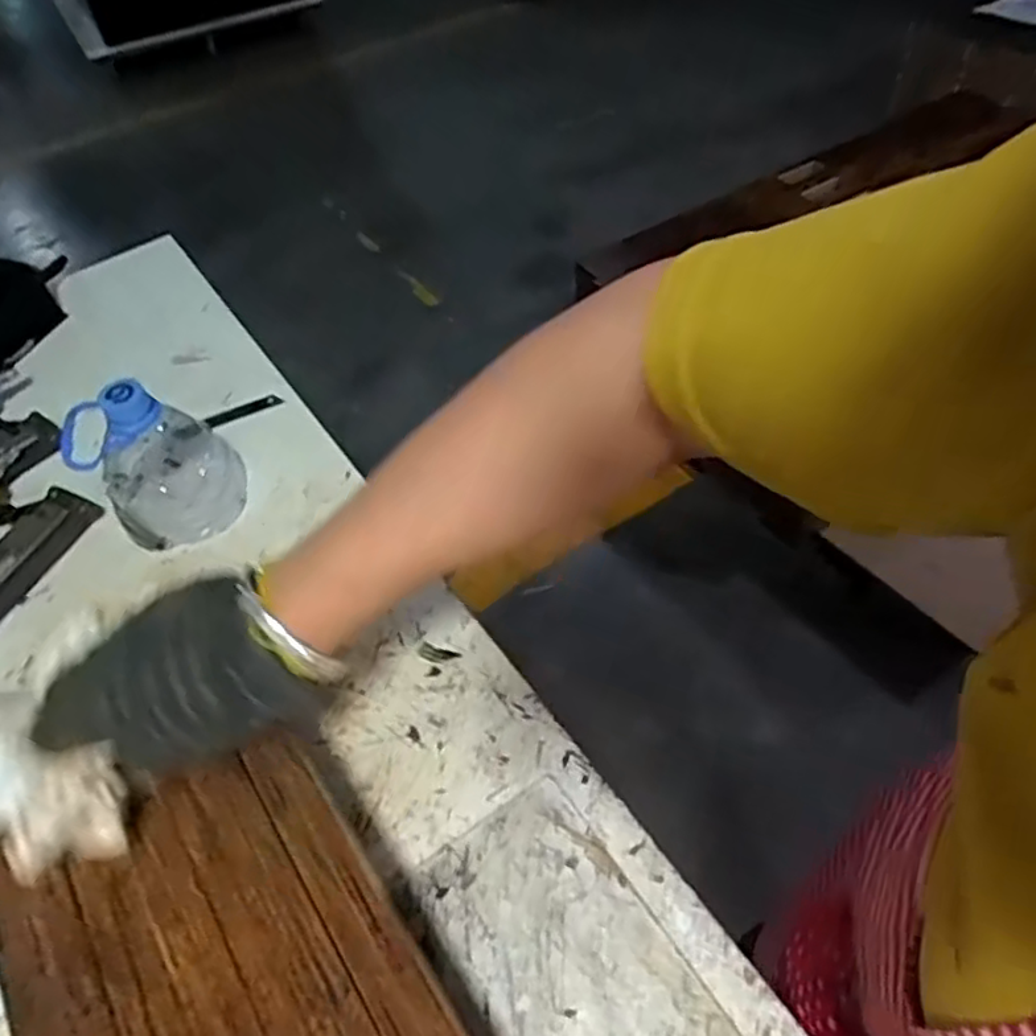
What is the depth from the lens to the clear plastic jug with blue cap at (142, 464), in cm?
59.5
